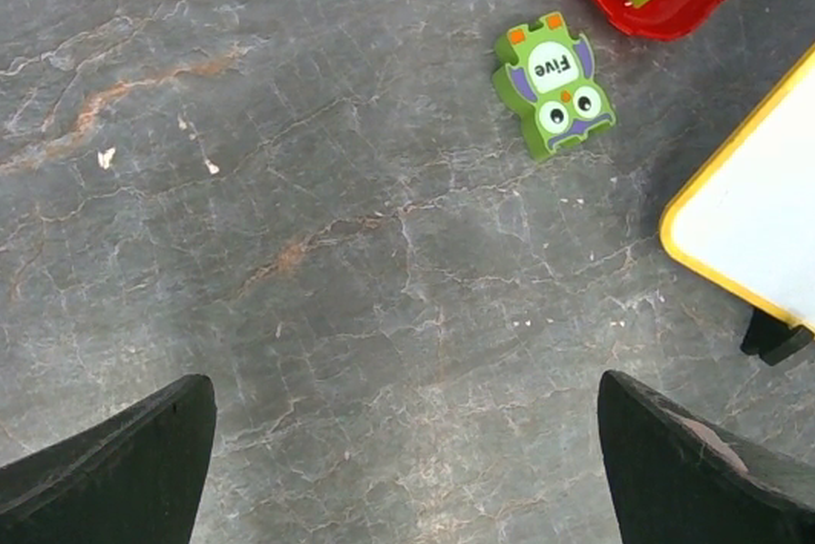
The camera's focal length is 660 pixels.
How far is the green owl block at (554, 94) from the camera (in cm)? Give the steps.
Physical size ≈ 6.9 cm
Edges: (523, 25), (577, 143)
Size in pixels = √((577 - 523)² + (143 - 25)²) = 130 px
Distance = focal length · physical size / size in pixels = 660 · 6.9 / 130 = 35.0 cm
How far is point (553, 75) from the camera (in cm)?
35.6
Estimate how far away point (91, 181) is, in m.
0.305
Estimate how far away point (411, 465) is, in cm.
34.7
